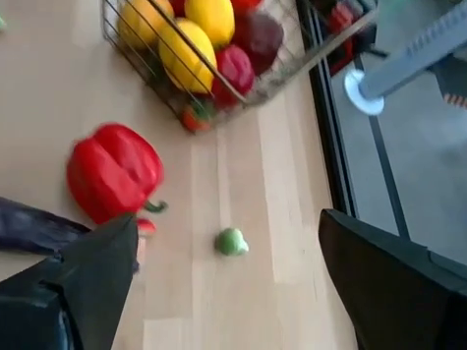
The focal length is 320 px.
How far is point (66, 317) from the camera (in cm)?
6.1
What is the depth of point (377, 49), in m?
2.17
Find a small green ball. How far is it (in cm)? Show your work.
Pixel: (229, 241)
Edge pixels: (214, 241), (247, 241)
Size in pixels = 247 - 214 = 33 px
Physical size ≈ 3.3 cm
Depth = focal length × physical size / size in pixels = 320 × 3.3 / 33 = 32.0 cm
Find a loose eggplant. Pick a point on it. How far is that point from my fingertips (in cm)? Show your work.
Where the fingertips would meet: at (225, 227), depth ≈ 10.9 cm
Loose eggplant: at (5, 224), depth ≈ 24.1 cm
Ahead = object depth - fingertip depth = 24.1 - 10.9 = 13.2 cm
Right of the fingertips ≈ -15.3 cm
Down from the fingertips ≈ 2.1 cm
Distance = √(ahead² + right² + down²) = √(13.2² + (-15.3)² + 2.1²) = 20.3 cm
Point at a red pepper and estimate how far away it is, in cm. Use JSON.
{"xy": [114, 173], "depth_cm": 25.4}
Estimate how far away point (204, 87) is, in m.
0.30
